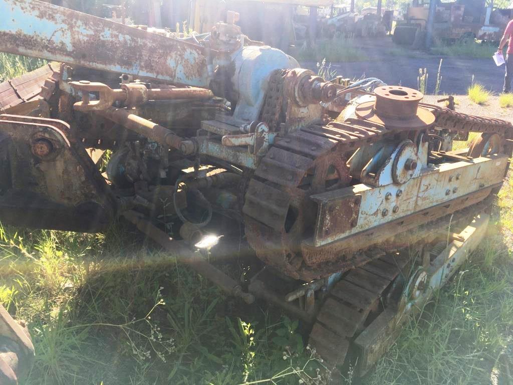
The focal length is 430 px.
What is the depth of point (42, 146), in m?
2.627
